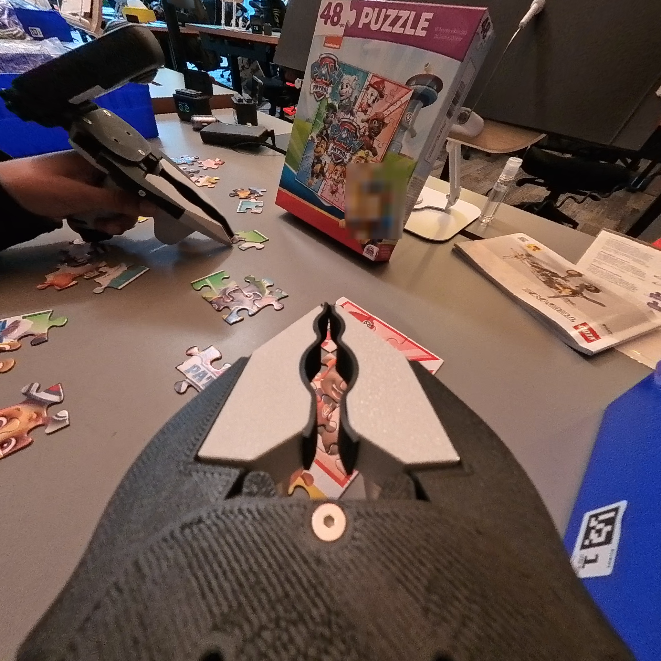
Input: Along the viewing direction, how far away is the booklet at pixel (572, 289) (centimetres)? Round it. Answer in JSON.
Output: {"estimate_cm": 32}
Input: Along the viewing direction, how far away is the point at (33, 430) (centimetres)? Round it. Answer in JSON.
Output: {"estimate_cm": 18}
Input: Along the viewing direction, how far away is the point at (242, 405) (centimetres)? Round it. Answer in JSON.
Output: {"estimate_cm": 8}
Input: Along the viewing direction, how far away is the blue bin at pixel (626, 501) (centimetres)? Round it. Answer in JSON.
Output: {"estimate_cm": 14}
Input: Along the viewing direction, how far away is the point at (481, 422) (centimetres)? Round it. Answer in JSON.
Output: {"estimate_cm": 7}
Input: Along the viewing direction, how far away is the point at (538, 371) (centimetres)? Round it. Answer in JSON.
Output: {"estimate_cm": 25}
